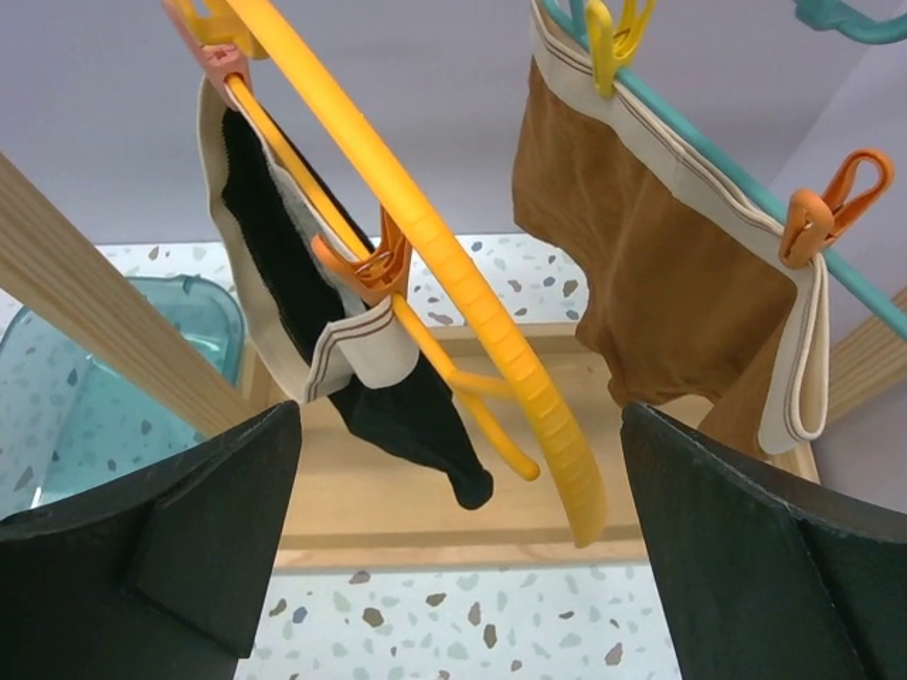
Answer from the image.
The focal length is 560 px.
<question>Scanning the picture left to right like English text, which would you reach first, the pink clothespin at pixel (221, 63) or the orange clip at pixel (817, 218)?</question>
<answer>the pink clothespin</answer>
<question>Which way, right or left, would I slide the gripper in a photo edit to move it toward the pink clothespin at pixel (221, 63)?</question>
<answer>left</answer>
